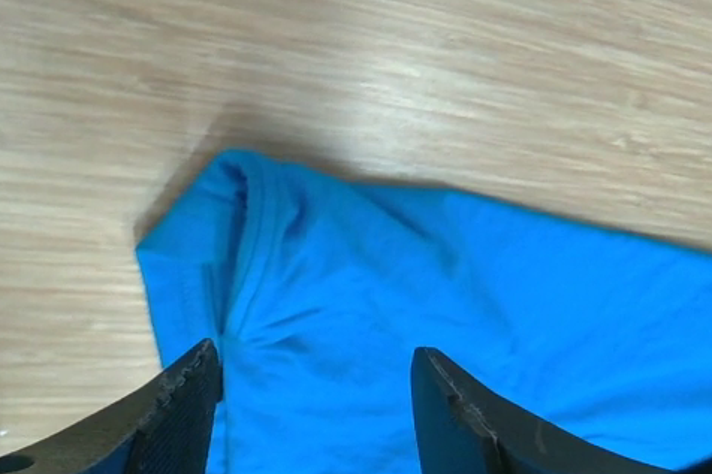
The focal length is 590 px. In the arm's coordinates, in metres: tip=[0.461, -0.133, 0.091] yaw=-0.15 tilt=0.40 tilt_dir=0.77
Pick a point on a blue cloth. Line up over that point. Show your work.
Blue cloth: pixel (661, 352)
Where the gripper would land: (275, 242)
Error right in the picture ≈ 0.202 m
Error up in the picture ≈ -0.098 m
Picture right, in the arm's axes = (cos(yaw), sin(yaw)) = (cos(-0.15), sin(-0.15)) = (0.989, -0.149)
Picture up, in the arm's axes = (-sin(yaw), cos(yaw)) = (0.149, 0.989)
Move = error right × picture right + error up × picture up = 0.202 × (0.989, -0.149) + (-0.098) × (0.149, 0.989) = (0.185, -0.127) m
Target = tip + move = (0.461, -0.133) + (0.185, -0.127) = (0.646, -0.260) m
Distance to move = √(0.185² + (-0.127)²) = 0.224 m
Lined up already (within 0.02 m)? 0.224 ≥ 0.02, so no
